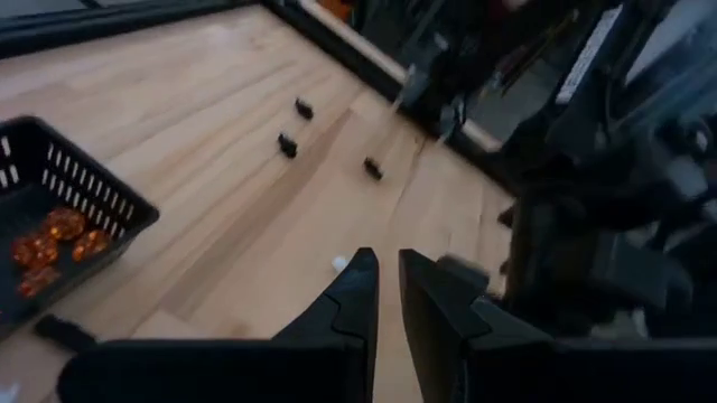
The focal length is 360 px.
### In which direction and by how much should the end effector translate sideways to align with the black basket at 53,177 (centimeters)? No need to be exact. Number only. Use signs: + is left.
+23

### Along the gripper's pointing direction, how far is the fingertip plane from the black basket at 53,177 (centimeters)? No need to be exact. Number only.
15

